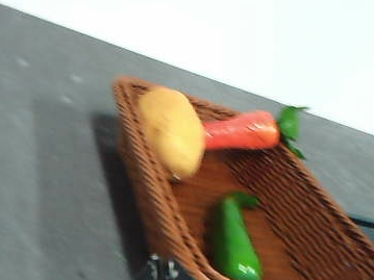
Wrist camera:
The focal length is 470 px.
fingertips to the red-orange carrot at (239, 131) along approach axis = 35 centimetres
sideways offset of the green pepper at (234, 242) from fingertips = right: 5 centimetres
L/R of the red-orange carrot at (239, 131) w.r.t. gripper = right
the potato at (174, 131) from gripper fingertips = 27 centimetres
